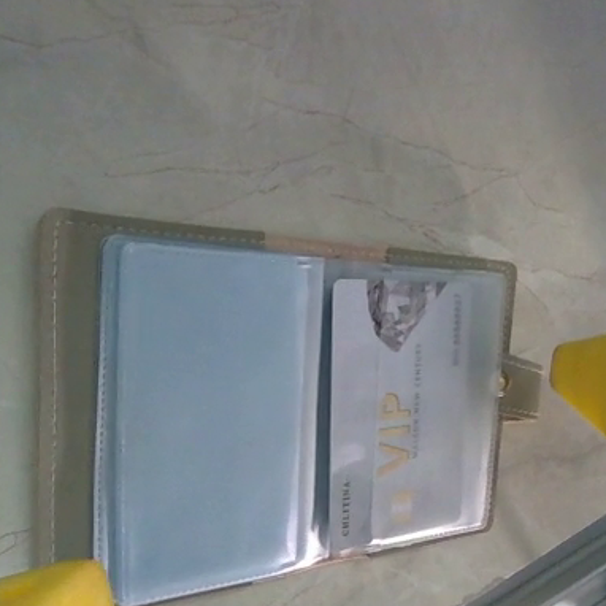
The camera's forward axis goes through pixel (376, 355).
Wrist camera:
(1) The white credit card's position minus the fingertip position, in camera axes x right, y down, z forward, units of m: what is it?
Solution: [0.007, -0.028, 0.110]
